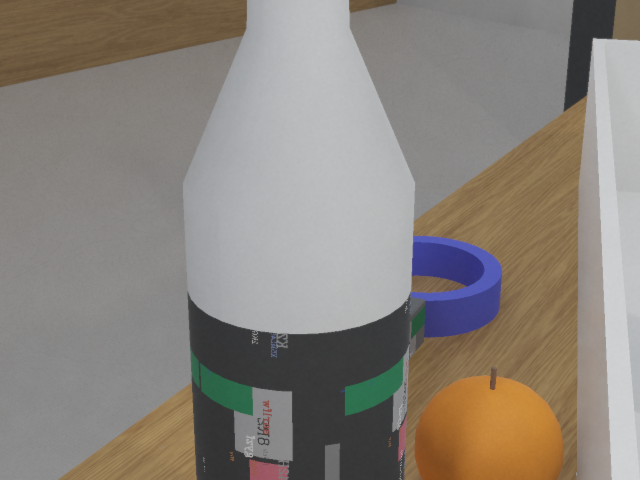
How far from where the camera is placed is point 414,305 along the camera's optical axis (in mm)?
644

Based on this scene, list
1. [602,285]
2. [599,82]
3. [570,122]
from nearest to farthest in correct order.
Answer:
[602,285]
[599,82]
[570,122]

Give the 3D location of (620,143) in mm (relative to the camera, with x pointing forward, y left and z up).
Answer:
(872, -230, 74)

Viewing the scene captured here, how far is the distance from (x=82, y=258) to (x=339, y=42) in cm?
226.2

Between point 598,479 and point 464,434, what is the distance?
0.098 m

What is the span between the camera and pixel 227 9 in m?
4.468

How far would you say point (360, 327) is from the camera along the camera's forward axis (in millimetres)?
357

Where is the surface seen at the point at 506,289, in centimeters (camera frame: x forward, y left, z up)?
(73.0, -12.0, -3.2)

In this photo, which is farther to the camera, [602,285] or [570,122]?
[570,122]

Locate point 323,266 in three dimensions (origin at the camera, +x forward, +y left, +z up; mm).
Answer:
(344, -1, -8)

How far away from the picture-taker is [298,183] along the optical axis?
13.31 inches

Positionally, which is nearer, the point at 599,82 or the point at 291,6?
the point at 291,6

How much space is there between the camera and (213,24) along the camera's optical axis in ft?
14.563

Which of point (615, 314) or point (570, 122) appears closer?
point (615, 314)

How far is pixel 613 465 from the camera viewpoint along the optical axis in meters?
0.340

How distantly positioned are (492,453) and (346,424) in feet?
0.420

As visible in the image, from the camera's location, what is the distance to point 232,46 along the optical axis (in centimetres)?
439.5

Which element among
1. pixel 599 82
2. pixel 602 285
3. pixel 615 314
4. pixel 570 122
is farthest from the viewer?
pixel 570 122

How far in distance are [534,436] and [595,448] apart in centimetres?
6.3

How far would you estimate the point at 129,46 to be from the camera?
4182 millimetres

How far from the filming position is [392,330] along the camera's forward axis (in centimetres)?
36.9

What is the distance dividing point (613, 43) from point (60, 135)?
270.7 centimetres

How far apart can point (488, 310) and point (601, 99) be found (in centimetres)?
15.0
